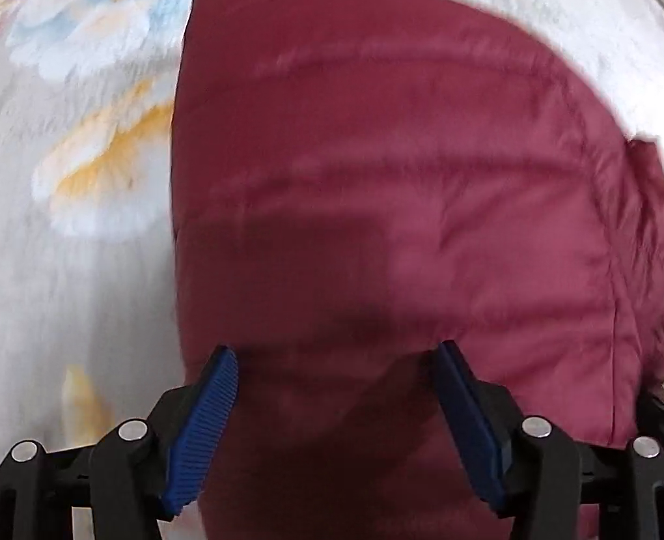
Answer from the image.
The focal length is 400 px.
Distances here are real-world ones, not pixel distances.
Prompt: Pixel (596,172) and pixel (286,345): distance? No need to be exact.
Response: around 154mm

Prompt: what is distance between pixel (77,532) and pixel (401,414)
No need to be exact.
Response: around 212mm

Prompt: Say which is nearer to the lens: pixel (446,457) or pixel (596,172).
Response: pixel (446,457)

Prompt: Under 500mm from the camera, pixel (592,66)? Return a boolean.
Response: true

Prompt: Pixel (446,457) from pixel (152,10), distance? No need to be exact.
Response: around 374mm

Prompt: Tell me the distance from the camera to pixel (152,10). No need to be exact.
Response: around 268mm

